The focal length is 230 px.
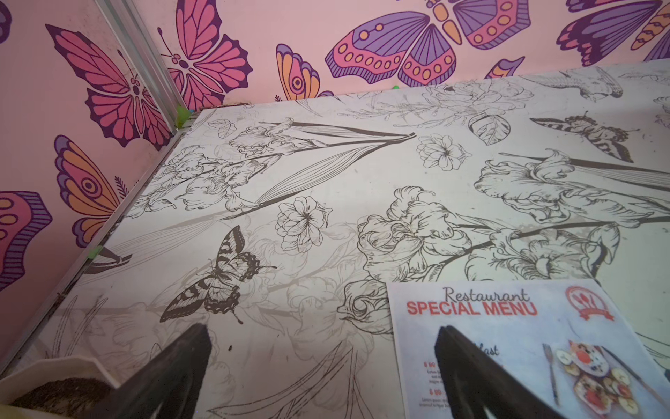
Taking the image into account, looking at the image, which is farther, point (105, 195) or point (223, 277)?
point (105, 195)

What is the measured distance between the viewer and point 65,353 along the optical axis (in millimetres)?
171

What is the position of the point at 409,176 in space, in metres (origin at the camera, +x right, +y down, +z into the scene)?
(0.091, -0.029, 0.249)

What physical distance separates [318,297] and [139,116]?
43.0cm

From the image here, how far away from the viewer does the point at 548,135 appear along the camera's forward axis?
267 millimetres

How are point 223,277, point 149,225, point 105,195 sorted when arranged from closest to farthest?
point 223,277 < point 149,225 < point 105,195

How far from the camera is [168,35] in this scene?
0.382 metres

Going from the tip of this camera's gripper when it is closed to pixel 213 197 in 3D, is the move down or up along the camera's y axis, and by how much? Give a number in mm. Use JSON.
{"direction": "up", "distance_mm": 59}

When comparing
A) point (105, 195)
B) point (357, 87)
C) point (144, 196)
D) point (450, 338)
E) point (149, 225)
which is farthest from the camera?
point (357, 87)

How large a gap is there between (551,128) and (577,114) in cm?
4.8

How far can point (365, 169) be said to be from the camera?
0.266 metres

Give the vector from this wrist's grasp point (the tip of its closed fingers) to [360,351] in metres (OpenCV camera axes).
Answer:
(0.023, 0.037, 0.055)

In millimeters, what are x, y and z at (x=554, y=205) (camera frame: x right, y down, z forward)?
(201, 1, 204)

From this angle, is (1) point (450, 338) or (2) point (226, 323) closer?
(1) point (450, 338)

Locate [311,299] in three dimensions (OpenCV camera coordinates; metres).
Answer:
(-0.009, 0.066, 0.176)

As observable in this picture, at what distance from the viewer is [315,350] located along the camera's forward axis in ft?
0.502

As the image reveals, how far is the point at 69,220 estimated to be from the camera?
28.6 cm

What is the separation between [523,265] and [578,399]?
0.075 m

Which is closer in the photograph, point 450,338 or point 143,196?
point 450,338

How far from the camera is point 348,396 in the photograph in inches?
5.35

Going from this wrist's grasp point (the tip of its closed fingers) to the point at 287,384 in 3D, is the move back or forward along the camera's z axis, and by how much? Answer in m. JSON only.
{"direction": "forward", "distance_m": 0.048}

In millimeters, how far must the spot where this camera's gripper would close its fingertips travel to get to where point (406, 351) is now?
80

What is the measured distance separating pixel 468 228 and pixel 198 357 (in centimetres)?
20.6

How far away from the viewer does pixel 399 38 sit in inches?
14.73

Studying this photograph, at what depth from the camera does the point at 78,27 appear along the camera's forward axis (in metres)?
0.311

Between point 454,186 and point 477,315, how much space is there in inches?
4.70
